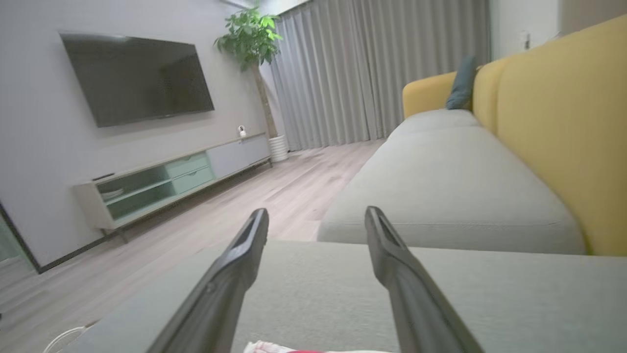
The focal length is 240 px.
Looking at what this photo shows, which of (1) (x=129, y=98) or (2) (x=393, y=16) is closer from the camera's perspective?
(1) (x=129, y=98)

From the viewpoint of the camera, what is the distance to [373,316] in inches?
10.66

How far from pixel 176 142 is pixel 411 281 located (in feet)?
9.55

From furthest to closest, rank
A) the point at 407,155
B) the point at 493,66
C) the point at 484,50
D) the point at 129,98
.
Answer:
the point at 484,50 → the point at 129,98 → the point at 493,66 → the point at 407,155

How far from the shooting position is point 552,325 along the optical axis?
8.36 inches

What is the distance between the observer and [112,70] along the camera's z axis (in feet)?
6.42

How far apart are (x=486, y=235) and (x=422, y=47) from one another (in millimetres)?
3401

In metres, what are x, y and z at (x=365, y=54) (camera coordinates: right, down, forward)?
(0.713, -1.974, 3.338)

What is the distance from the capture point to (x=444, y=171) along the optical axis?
0.69 meters

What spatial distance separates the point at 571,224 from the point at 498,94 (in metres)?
1.04

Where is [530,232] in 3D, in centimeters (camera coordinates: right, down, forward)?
(40.5, 6.8, 43.9)

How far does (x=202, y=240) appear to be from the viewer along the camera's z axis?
154.4cm

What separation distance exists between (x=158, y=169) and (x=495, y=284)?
7.935 feet

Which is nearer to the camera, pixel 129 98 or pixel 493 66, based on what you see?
pixel 493 66

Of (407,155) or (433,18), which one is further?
(433,18)

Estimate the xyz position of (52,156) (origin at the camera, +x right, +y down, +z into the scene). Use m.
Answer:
(-1.919, -0.295, 1.685)

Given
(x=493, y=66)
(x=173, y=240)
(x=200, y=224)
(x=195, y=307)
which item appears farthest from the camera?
(x=200, y=224)

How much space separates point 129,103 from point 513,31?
327.2cm

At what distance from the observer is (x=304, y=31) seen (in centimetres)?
354.8

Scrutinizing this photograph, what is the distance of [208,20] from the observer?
285.6 centimetres

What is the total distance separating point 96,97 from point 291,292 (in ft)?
8.10

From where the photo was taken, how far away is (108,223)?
1.74 meters

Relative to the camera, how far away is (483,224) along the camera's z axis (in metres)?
0.47
